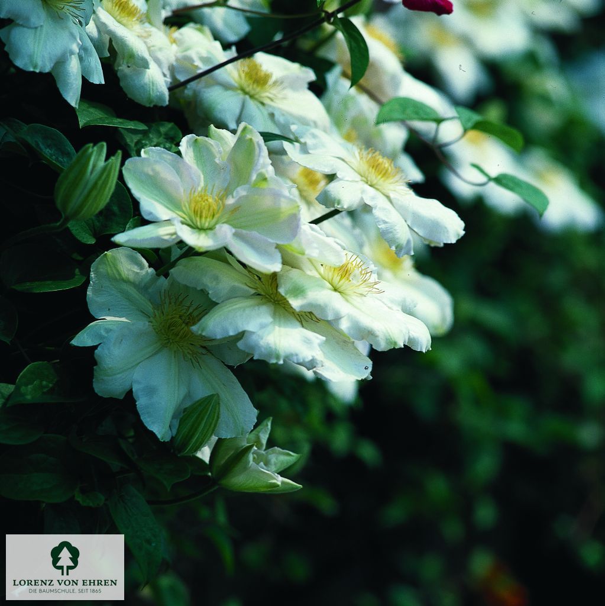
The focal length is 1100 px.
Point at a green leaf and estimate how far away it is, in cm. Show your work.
Pixel: (137, 529)
Edges: (122, 487), (154, 575)
Size in pixels = sqrt((154 - 122)^2 + (575 - 487)^2) = 94 px
Real size: about 5.8 cm
Depth = focal length * real size / size in pixels = 1100 * 5.8 / 94 = 67.9 cm
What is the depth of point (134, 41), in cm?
71.6
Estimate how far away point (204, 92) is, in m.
0.768
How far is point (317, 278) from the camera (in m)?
0.676
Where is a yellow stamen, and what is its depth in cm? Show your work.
Pixel: (178, 325)
Edges: (165, 292), (193, 362)
Size in pixels = sqrt((193 - 165)^2 + (362 - 292)^2) = 75 px
Real size: about 4.7 cm
Depth = focal length * real size / size in pixels = 1100 * 4.7 / 75 = 68.9 cm
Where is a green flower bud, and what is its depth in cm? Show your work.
Pixel: (251, 463)
Edges: (210, 455), (301, 486)
Size in pixels = sqrt((301 - 210)^2 + (486 - 455)^2) = 96 px
Real size: about 6.1 cm
Depth = focal length * real size / size in pixels = 1100 * 6.1 / 96 = 69.9 cm
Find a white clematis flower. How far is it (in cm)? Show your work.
Pixel: (268, 321)
Edges: (177, 266), (366, 377)
Size in pixels = sqrt((366 - 177)^2 + (377 - 266)^2) = 219 px
Real size: about 13.0 cm
Depth = focal length * real size / size in pixels = 1100 * 13.0 / 219 = 65.3 cm
